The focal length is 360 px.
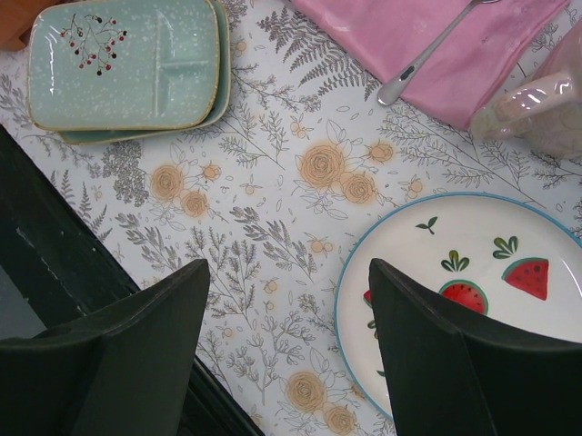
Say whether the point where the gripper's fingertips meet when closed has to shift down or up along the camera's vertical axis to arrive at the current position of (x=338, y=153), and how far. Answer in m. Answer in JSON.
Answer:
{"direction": "up", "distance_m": 0.084}

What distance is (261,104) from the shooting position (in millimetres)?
361

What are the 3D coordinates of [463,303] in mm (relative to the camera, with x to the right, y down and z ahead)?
(143, 68, 295)

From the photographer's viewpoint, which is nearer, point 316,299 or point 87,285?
point 316,299

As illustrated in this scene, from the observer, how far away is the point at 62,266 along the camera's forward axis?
425 millimetres

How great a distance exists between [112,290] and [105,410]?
0.38m

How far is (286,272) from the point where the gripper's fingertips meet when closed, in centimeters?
20.5

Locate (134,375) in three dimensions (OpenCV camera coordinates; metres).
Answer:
(-0.036, 0.035, 0.080)

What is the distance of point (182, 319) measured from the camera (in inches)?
4.50

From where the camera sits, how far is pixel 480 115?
0.25m

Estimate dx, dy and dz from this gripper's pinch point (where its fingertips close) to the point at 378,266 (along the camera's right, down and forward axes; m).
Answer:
(0.034, -0.002, -0.015)

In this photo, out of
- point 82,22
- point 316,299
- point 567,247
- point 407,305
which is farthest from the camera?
point 82,22

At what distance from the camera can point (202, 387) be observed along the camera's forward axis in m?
0.38

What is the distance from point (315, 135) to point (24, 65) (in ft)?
1.28

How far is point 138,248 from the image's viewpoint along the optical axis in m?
0.40

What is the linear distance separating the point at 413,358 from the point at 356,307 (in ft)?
0.73

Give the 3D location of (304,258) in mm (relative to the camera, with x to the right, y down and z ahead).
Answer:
(12, 35, 347)

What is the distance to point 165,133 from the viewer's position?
1.278 ft

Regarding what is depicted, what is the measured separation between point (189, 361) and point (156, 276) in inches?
11.46

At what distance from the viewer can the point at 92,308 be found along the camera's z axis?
413 millimetres

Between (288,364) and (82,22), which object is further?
(82,22)

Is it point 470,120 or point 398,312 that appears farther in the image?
point 470,120

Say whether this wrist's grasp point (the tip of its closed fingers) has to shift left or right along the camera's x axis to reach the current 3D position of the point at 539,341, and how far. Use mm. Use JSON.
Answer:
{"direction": "right", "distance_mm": 48}

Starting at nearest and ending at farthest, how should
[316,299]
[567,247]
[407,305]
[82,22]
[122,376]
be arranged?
[122,376] → [407,305] → [567,247] → [316,299] → [82,22]

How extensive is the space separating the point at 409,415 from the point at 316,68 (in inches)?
12.62

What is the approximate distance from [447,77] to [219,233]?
258 mm

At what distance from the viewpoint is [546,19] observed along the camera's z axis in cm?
27.6
